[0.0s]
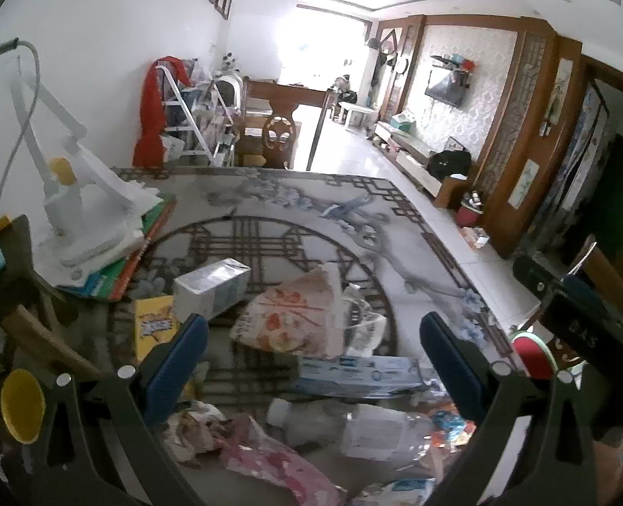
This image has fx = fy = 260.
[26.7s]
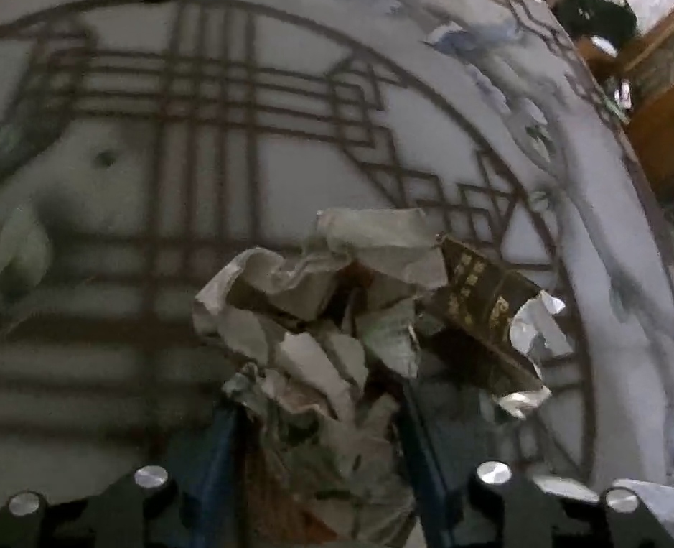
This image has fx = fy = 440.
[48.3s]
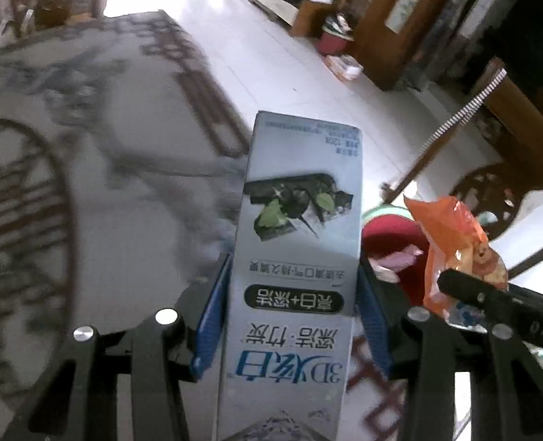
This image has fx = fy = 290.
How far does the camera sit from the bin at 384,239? approx. 0.520 m
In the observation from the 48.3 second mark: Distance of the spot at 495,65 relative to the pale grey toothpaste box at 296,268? approx. 0.622 m
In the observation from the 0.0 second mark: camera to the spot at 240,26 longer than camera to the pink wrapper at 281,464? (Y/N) Y
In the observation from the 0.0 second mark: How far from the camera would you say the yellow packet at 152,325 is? approx. 0.258 m
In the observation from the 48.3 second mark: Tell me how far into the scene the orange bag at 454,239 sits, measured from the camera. approx. 0.188 m
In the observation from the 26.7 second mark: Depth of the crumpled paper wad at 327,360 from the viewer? approx. 0.100 m
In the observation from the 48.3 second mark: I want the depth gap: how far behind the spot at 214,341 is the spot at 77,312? approx. 0.117 m
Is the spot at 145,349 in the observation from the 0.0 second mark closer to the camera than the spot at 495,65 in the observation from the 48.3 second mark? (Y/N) Y
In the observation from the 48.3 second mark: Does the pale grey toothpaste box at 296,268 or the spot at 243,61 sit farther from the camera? the spot at 243,61
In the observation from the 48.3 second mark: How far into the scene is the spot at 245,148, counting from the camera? approx. 0.348 m
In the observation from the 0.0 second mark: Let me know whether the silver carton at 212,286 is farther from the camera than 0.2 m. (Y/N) Y
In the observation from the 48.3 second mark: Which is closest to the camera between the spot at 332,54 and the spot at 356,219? the spot at 356,219
